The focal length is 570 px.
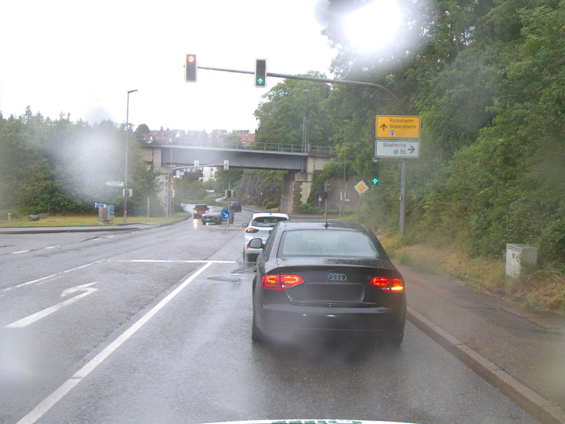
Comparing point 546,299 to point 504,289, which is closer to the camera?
point 546,299

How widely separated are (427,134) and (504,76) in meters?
10.7

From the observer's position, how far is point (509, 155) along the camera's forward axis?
12898 mm

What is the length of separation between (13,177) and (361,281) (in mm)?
59658

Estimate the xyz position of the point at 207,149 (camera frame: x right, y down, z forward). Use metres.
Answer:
(-10.07, -8.03, 77.07)

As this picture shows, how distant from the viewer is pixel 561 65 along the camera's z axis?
1265 cm

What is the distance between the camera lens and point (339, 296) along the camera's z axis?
5.83 m

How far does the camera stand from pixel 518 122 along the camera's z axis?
1269 centimetres

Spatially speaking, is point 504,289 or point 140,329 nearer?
point 140,329

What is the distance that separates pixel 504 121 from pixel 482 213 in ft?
8.97

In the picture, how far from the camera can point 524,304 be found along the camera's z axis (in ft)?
31.0

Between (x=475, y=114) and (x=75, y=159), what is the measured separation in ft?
177

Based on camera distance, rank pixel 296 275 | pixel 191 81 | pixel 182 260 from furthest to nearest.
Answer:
1. pixel 191 81
2. pixel 182 260
3. pixel 296 275

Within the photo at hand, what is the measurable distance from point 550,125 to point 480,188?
10.5 ft

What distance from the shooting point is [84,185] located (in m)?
60.4

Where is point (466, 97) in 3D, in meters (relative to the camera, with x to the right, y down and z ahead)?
(6.37, -3.77, 19.66)

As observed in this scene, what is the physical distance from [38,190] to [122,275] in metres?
48.7

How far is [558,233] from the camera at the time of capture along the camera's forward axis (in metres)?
10.3

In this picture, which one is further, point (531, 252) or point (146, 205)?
point (146, 205)

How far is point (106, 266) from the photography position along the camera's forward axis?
1540 cm

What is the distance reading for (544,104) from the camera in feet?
40.9

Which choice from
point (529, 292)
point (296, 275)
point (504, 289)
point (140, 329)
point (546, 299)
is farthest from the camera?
point (504, 289)

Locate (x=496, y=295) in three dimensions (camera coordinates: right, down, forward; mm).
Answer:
(4056, 1508, 10780)
